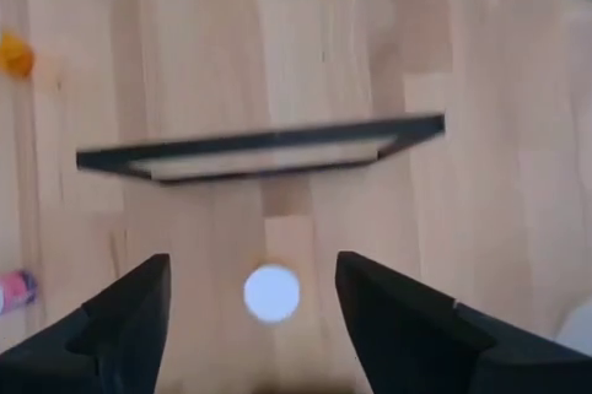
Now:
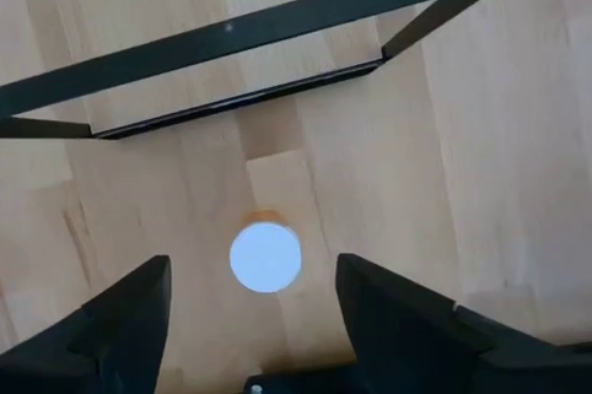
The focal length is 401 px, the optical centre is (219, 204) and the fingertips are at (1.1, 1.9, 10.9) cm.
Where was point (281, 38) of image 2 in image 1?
[309, 144]
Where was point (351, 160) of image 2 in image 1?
[347, 229]
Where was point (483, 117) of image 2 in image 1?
[452, 212]
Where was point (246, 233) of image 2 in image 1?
[257, 274]
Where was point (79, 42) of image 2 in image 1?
[155, 116]
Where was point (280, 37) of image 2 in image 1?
[308, 143]
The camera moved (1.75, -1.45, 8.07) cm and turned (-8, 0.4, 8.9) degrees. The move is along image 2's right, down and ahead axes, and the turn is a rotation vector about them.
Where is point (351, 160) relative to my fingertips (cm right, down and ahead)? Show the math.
Same point in image 1: (347, 229)
Lens distortion: small
With the camera's turn undone = (347, 229) rotated by (8, -0.4, -8.9) degrees = (342, 153)
Disparity in x = 342 - 351 = -9 px, too small to triangulate
Depth: about 30.4 cm
Right of the camera = (x - centre x) * depth / focal length = (351 - 219) * 30.4 / 401 = 10.0 cm
Down from the camera = (y - centre y) * depth / focal length = (160 - 204) * 30.4 / 401 = -3.3 cm
Offset = (right, down, depth) - fingertips = (10.0, -3.3, 30.4) - (1.1, 1.9, 10.9) = (8.9, -5.2, 19.5) cm
Is that point where the fingertips would close? no
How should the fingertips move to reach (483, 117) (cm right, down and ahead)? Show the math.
Same point in image 1: (452, 212)
Lens distortion: small
With the camera's turn undone = (452, 212) rotated by (8, -0.4, -8.9) degrees = (445, 120)
Disparity in x = 445 - 483 = -38 px
Pixels from centre = 445 - 219 = 226 px
Depth = (focal length * move right - pixels from centre * move ahead) / disparity = (401 * 1.75 - 226 * 8.07) / (-38) = (701.75 - 1823.82) / (-38) = -1122.07 / (-38) = 29.5 cm
Right of the camera: about 19.7 cm
Down from the camera: about -6.5 cm
Offset = (right, down, depth) - fingertips = (19.7, -6.5, 29.5) - (1.1, 1.9, 10.9) = (18.6, -8.4, 18.6) cm
Is that point where the fingertips would close? no
